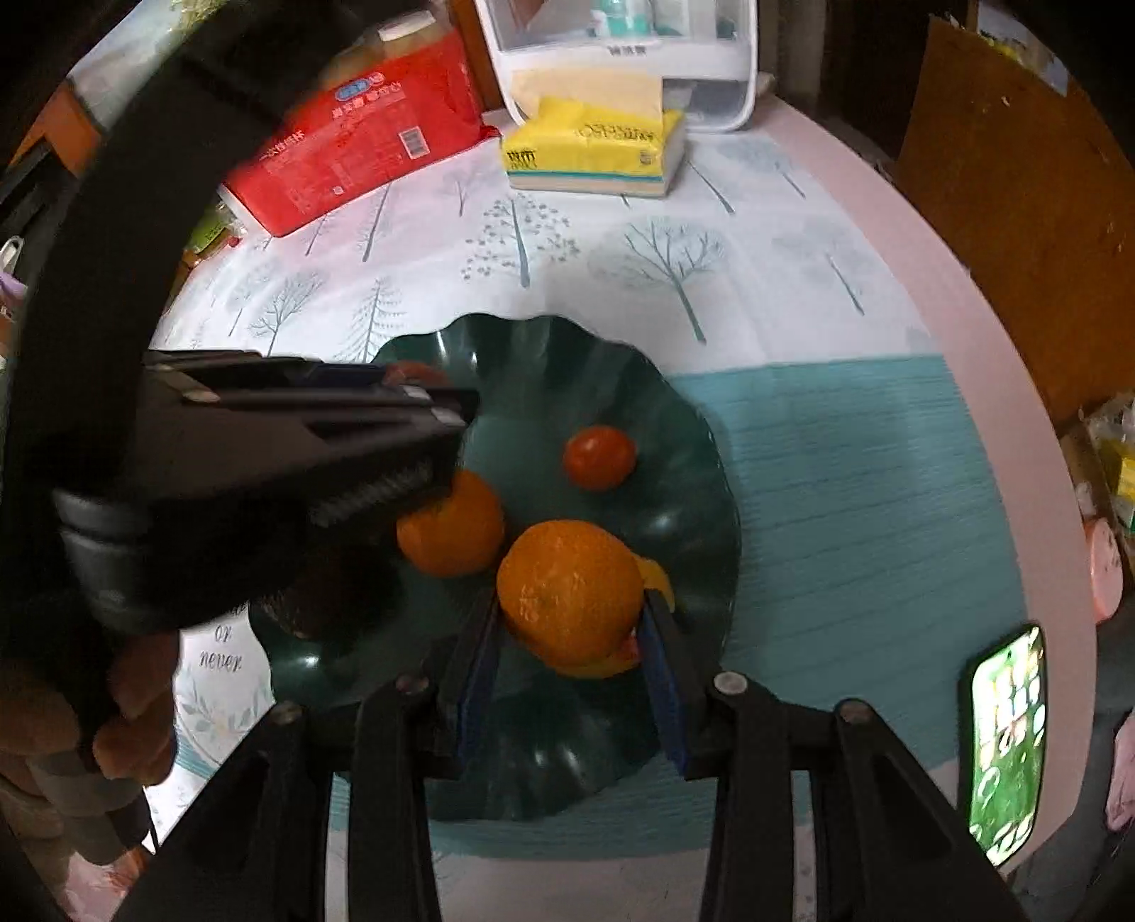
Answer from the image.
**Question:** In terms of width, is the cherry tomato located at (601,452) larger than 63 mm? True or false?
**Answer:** false

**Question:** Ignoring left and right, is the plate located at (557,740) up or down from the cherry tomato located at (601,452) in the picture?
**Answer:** down

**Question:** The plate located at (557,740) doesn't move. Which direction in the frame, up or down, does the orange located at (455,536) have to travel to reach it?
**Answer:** down

